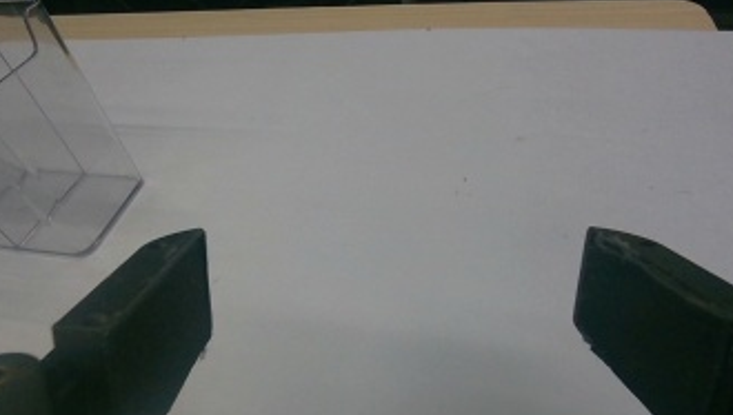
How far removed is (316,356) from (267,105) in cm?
17.8

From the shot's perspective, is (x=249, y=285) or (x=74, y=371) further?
(x=249, y=285)

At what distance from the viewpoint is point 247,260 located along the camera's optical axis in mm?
218

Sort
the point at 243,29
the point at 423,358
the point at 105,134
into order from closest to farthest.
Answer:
the point at 423,358 < the point at 105,134 < the point at 243,29

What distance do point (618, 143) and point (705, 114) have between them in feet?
0.168

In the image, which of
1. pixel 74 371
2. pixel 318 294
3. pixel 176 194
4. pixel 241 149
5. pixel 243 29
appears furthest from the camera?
pixel 243 29

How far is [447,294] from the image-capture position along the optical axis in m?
0.195

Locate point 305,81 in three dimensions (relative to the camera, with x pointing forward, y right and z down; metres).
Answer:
(0.320, -0.041, -0.083)

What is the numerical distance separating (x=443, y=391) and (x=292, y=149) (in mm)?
157

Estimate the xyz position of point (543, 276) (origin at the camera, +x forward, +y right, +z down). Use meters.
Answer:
(0.196, 0.071, 0.028)

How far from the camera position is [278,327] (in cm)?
19.2

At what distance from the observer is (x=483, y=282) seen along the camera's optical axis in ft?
0.646

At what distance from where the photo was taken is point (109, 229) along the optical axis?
9.53 inches

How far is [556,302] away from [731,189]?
0.103m

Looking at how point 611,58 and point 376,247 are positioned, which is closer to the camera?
point 376,247

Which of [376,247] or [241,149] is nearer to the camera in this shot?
[376,247]

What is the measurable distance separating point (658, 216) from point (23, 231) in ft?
0.953

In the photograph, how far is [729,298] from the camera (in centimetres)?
6.9

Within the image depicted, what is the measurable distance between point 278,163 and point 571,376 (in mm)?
174

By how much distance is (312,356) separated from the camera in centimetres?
18.2

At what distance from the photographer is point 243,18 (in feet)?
1.495

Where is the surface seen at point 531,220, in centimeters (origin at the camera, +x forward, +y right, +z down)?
(21.7, 7.3, 0.6)

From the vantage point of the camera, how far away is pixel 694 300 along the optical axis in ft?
0.231
